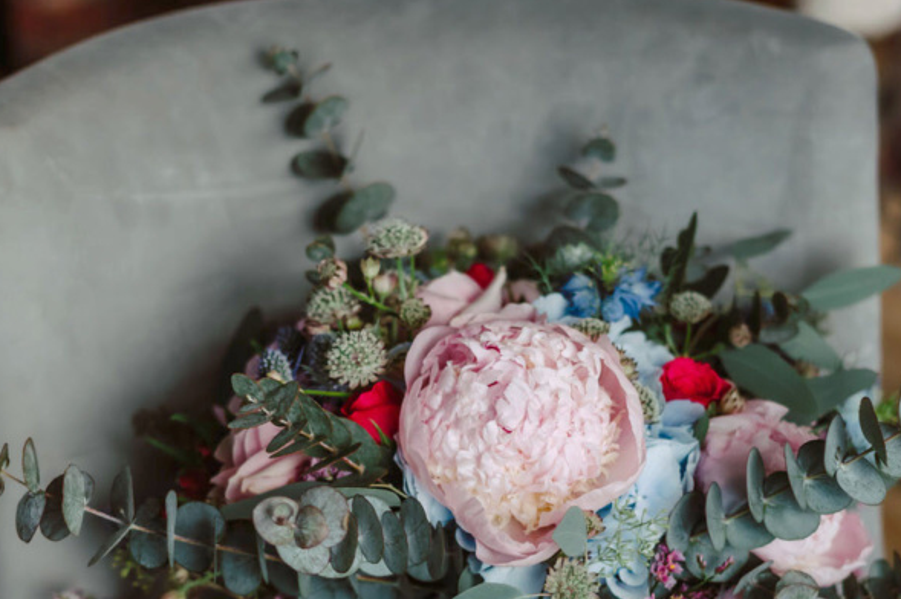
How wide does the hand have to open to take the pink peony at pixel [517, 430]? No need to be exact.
about 0.11 metres
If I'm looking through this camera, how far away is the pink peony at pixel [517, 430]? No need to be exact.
about 0.87 metres
